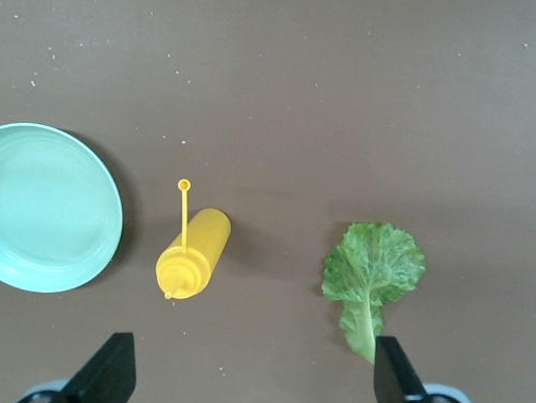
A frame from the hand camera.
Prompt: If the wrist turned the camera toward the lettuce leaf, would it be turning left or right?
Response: right

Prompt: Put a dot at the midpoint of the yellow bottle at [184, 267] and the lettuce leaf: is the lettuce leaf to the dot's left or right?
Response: right

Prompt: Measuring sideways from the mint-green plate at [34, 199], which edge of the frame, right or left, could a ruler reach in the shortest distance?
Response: left

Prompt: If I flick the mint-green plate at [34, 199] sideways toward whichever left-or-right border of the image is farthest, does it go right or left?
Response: right

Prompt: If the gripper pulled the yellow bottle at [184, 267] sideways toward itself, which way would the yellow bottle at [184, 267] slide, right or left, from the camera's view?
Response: right

